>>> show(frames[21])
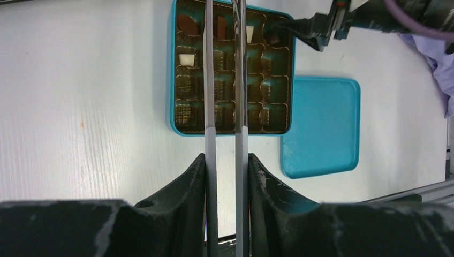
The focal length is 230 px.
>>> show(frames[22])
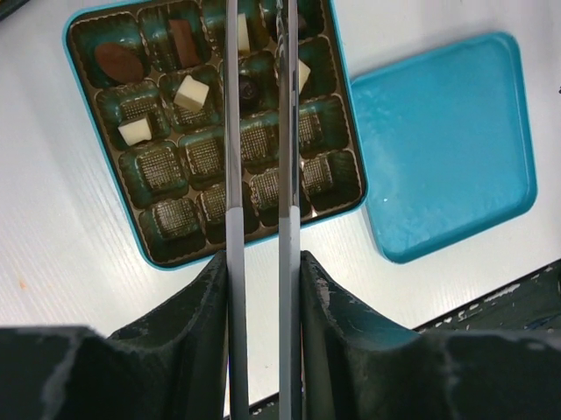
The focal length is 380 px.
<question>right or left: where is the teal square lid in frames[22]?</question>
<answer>right</answer>
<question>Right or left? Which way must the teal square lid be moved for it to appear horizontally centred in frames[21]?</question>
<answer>left</answer>
